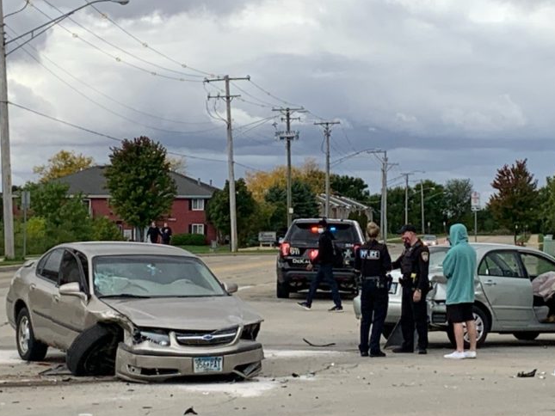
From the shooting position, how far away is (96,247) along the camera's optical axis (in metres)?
13.3

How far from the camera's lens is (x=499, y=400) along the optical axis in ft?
34.0

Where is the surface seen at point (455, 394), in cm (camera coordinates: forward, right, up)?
(1068, 178, -187)

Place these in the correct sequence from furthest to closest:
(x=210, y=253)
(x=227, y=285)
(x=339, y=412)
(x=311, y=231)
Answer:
(x=210, y=253) → (x=311, y=231) → (x=227, y=285) → (x=339, y=412)

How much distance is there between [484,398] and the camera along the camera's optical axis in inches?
412

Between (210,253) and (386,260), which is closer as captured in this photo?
(386,260)

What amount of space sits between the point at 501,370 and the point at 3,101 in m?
35.7

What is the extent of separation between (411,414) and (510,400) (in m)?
1.30

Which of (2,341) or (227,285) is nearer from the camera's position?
(227,285)

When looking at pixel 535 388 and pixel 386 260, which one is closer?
pixel 535 388

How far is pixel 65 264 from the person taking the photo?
1328 cm

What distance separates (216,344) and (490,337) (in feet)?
24.7

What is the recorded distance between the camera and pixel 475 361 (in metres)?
13.6

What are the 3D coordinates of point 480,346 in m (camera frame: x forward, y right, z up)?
(15.59, 2.96, -2.02)

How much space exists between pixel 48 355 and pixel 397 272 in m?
5.07

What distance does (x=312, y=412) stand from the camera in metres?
9.69

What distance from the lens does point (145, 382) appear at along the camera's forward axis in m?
11.3

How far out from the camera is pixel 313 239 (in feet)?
81.7

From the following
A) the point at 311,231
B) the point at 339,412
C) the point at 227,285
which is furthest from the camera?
the point at 311,231

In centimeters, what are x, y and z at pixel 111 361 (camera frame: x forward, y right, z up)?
(1197, -184, -170)

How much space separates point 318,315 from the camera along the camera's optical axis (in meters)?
21.0

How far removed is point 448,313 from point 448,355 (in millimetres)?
571

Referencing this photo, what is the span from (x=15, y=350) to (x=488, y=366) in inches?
263
